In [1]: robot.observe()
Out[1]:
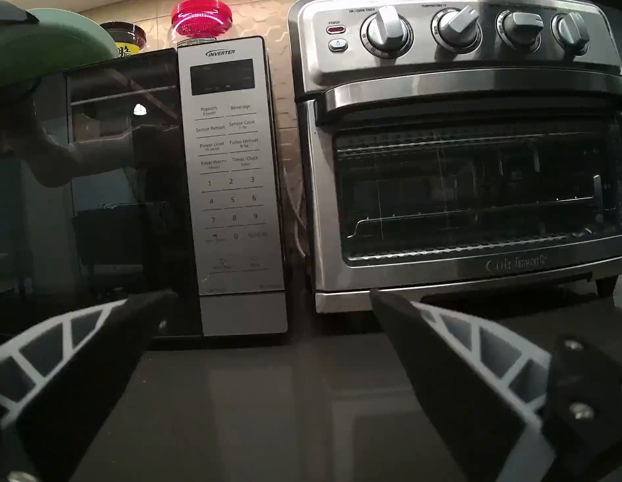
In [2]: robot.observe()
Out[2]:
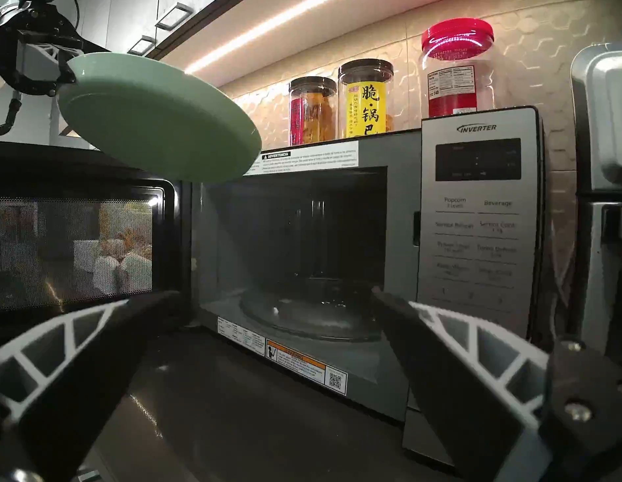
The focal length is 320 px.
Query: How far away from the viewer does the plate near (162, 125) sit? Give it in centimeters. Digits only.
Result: 22.7
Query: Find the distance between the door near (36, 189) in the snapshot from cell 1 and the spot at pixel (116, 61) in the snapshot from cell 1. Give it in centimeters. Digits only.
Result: 16.1
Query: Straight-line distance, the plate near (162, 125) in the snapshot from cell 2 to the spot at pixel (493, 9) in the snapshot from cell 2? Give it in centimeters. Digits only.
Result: 65.9
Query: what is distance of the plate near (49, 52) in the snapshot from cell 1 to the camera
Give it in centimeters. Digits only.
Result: 26.7
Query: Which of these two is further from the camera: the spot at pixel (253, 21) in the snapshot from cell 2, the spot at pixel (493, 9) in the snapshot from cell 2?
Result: spot at pixel (253, 21) in the snapshot from cell 2
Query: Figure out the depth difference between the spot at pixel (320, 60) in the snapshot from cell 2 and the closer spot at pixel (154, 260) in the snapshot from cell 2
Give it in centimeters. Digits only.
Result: 29.3
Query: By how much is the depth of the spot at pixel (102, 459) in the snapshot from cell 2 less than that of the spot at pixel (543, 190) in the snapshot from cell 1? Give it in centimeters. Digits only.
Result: 7.0
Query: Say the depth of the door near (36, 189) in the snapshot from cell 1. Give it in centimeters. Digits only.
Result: 28.2
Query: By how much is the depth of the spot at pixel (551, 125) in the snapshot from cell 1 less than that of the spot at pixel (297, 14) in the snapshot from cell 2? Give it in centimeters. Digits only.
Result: 32.5
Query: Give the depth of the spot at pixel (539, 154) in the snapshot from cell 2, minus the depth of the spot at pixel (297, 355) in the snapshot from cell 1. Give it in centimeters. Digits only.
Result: -9.2
